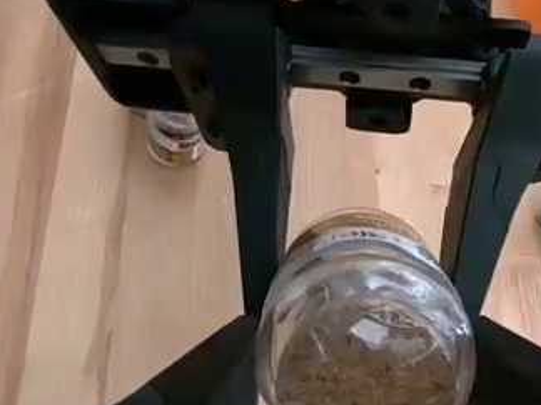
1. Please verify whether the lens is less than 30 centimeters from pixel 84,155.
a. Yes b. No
b.
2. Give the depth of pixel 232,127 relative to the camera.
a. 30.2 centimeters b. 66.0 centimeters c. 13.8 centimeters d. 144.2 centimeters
c.
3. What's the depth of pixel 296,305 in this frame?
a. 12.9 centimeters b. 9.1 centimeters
b.
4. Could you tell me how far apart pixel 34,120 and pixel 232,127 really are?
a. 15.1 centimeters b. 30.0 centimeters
b.
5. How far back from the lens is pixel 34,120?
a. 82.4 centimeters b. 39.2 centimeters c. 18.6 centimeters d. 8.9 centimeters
b.
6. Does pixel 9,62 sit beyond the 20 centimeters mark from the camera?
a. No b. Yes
b.
